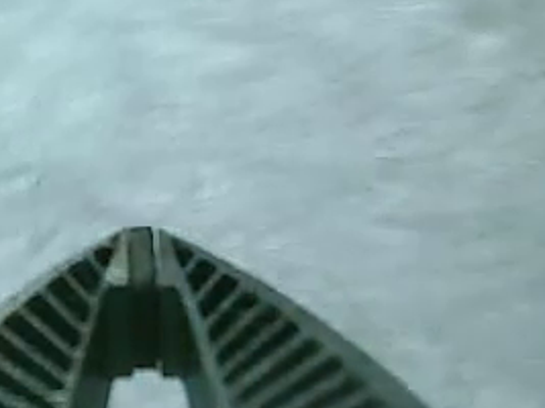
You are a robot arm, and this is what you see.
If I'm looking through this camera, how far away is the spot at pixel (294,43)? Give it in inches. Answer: 9.6 in
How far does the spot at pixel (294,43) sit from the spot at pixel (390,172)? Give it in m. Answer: 0.044 m
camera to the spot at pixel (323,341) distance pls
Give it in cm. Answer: 10.7 cm
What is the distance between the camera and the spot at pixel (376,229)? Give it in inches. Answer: 9.0 in
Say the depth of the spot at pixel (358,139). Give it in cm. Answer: 23.3 cm
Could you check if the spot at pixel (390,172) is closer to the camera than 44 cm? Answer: yes
